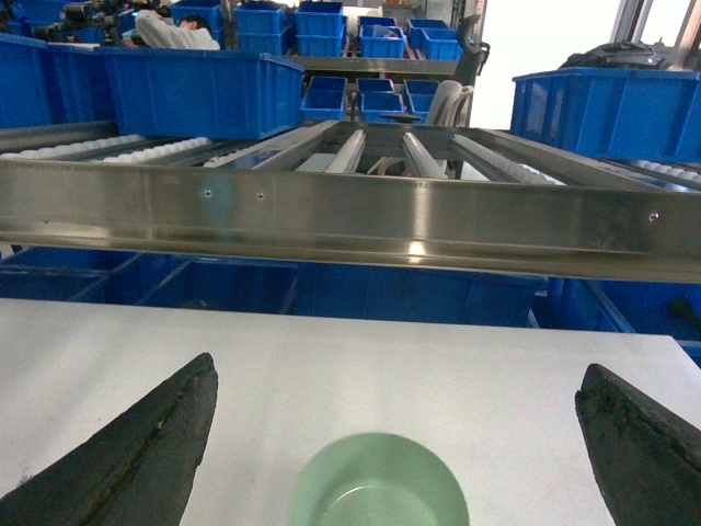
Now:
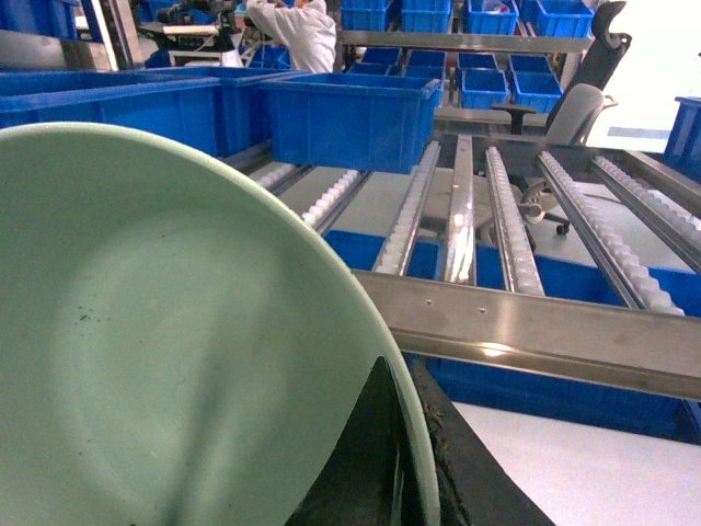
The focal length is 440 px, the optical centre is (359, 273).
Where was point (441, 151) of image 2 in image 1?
[308, 133]
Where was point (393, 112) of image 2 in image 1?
[235, 75]
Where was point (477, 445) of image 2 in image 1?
on the gripper
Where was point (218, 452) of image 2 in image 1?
out of view
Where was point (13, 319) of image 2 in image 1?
out of view
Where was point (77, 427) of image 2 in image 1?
out of view
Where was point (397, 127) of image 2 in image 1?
[241, 91]
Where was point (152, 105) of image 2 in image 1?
out of view
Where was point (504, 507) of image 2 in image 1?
on the gripper
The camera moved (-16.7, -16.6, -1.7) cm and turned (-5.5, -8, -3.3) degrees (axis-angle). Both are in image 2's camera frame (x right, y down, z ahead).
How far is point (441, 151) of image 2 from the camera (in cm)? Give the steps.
Match in image 1: (308, 133)
Lens distortion: small
Without the rotation = (308, 133) rotated by (5.5, 8, 3.3) degrees = (379, 85)
Parallax in y = 85 - 151 = -66 px
Pixels from centre = 85 - 273 = -188 px
Depth = (focal length * move down - pixels from centre * move ahead) / parallax = (440 * (-16.6) - (-188) * (-1.7)) / (-66) = (-7304 - 319.6) / (-66) = -7623.6 / (-66) = 115.5 cm
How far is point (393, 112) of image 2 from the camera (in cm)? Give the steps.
Match in image 1: (235, 75)
Lens distortion: small
Without the rotation = (235, 75) rotated by (5.5, 8, 3.3) degrees = (308, 23)
Parallax in y = 23 - 112 = -89 px
Pixels from centre = 23 - 273 = -250 px
Depth = (focal length * move down - pixels from centre * move ahead) / parallax = (440 * (-16.6) - (-250) * (-1.7)) / (-89) = (-7304 - 425) / (-89) = -7729 / (-89) = 86.8 cm
